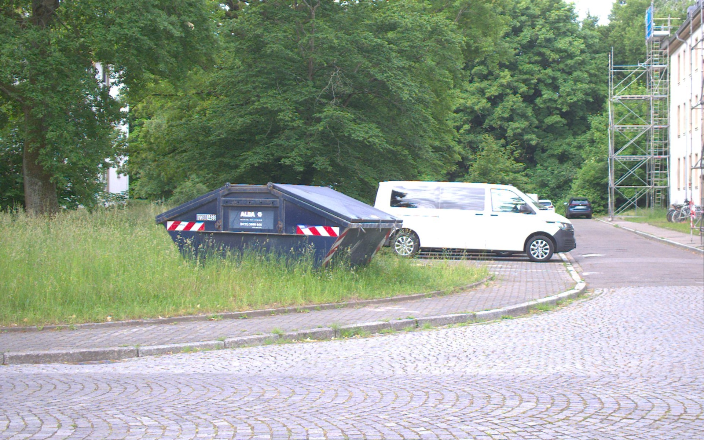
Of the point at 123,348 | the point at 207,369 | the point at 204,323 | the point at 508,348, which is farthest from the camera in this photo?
the point at 204,323

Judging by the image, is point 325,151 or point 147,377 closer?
point 147,377

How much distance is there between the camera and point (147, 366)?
12126mm

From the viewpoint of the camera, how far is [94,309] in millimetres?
15456

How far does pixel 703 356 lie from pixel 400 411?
14.8 feet

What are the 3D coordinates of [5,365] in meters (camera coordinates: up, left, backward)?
(-1.52, 3.50, -12.77)

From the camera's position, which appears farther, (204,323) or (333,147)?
(333,147)

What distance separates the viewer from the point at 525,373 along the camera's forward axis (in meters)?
10.9

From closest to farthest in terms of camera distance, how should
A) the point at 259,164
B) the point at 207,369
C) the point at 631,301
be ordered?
the point at 207,369, the point at 631,301, the point at 259,164

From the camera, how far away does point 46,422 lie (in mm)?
8324

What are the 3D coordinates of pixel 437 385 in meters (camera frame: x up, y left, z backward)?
(-1.34, -0.69, -9.95)

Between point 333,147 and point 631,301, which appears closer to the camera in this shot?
point 631,301

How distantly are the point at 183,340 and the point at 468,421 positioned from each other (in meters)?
6.47

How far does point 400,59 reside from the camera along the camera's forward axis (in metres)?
47.8

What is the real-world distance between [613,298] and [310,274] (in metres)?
5.50

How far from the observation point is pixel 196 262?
1767 centimetres

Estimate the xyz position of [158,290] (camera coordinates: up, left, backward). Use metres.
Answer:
(-0.97, 2.49, -16.39)

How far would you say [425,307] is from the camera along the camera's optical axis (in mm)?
17739

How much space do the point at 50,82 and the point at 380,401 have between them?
29517 mm

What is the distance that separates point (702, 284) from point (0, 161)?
28.8m

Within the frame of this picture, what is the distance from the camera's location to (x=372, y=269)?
18972mm

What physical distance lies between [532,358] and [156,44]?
77.1ft

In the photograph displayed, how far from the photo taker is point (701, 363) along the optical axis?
37.7 ft
